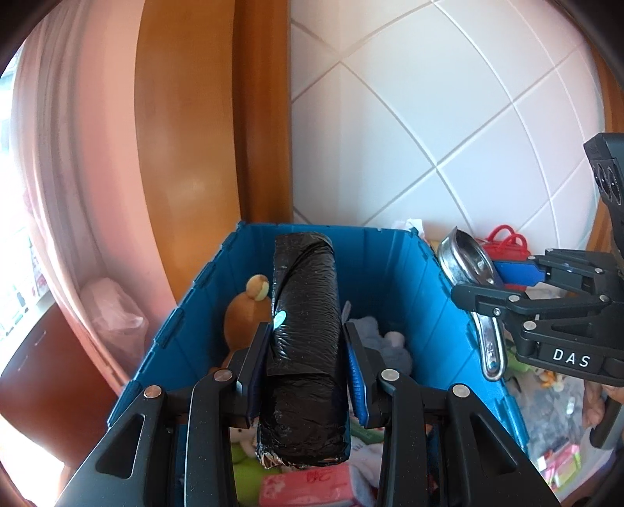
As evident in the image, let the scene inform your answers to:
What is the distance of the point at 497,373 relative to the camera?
10.0 centimetres

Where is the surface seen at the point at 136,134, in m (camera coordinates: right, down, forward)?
(-0.469, -0.361, 0.459)

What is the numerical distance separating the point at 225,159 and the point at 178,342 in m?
0.42

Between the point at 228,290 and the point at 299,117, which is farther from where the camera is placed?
the point at 299,117

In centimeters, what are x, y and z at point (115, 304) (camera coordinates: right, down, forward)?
(-79.8, 16.0, 75.3)

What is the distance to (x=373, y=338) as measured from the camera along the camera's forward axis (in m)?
0.39

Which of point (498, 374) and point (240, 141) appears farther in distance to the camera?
point (240, 141)

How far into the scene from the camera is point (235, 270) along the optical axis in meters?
0.45

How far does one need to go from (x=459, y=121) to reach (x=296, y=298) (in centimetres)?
75.6

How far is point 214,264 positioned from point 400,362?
35.9 cm

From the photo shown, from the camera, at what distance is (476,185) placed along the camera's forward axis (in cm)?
60.8

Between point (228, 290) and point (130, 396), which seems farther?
point (228, 290)

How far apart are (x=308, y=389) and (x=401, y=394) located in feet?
0.12

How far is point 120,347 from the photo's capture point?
0.78 m

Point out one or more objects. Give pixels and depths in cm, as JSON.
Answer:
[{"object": "long black plastic-wrapped roll", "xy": [304, 351], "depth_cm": 9.9}, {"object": "blue crate", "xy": [394, 269], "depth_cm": 55.6}]

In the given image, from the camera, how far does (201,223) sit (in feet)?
1.94

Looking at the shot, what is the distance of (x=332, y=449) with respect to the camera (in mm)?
71

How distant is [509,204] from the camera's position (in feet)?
2.02
